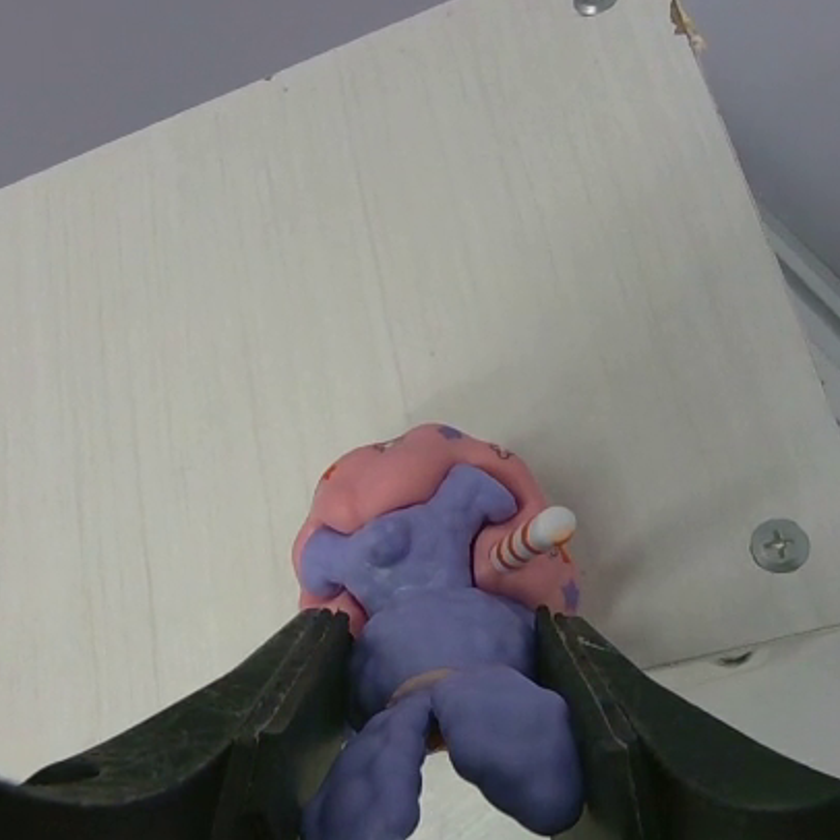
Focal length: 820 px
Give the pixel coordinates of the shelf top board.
(98,441)
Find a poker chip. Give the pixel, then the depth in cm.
no poker chip in this image
